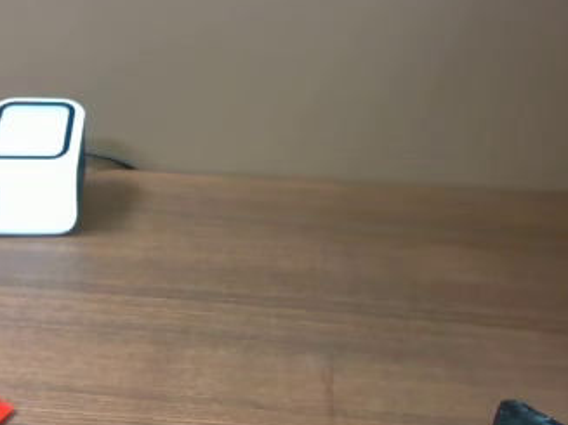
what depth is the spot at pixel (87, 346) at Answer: 35.6 cm.
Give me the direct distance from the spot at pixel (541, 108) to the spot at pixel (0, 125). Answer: 54.3 cm.
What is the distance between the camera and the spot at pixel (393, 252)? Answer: 51.1 cm.
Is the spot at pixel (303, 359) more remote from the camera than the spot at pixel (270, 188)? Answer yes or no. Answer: No.
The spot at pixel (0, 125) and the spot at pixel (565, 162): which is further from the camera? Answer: The spot at pixel (565, 162).
